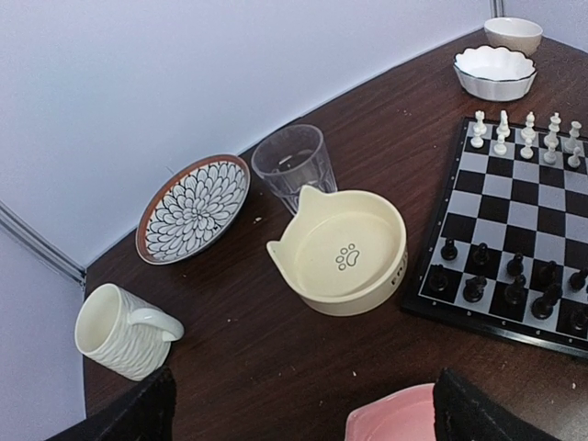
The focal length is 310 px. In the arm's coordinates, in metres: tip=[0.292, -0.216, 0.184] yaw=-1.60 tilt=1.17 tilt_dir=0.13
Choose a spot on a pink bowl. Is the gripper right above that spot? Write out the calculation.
Pink bowl: at (401, 417)
Spot straight below the gripper: (371, 421)
Offset right in the image ~ 0.021 m
Offset up in the image ~ 0.003 m
Image right, in the arm's axes = (cos(yaw), sin(yaw)) = (cos(-1.60), sin(-1.60)) = (-0.029, -1.000)
Image up, in the arm's axes = (-sin(yaw), cos(yaw)) = (1.000, -0.029)
Move = offset right * image right + offset up * image up = 0.021 * (-0.029, -1.000) + 0.003 * (1.000, -0.029) = (0.002, -0.021) m
New position = tip + move = (0.292, -0.216) + (0.002, -0.021) = (0.294, -0.237) m
Length of the move = sqrt(0.002**2 + (-0.021)**2) = 0.021 m
Lined up (within 0.02 m)? 0.021 >= 0.02, so no
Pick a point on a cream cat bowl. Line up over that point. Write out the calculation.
Cream cat bowl: at (340, 253)
Spot straight below the gripper: (371, 421)
Offset right in the image ~ -0.019 m
Offset up in the image ~ 0.171 m
Image right, in the arm's axes = (cos(yaw), sin(yaw)) = (cos(-1.60), sin(-1.60)) = (-0.029, -1.000)
Image up, in the arm's axes = (-sin(yaw), cos(yaw)) = (1.000, -0.029)
Move = offset right * image right + offset up * image up = -0.019 * (-0.029, -1.000) + 0.171 * (1.000, -0.029) = (0.172, 0.014) m
New position = tip + move = (0.292, -0.216) + (0.172, 0.014) = (0.464, -0.202) m
Length of the move = sqrt(0.172**2 + 0.014**2) = 0.173 m
Lined up to begin with (within 0.02 m)? 0.173 >= 0.02, so no
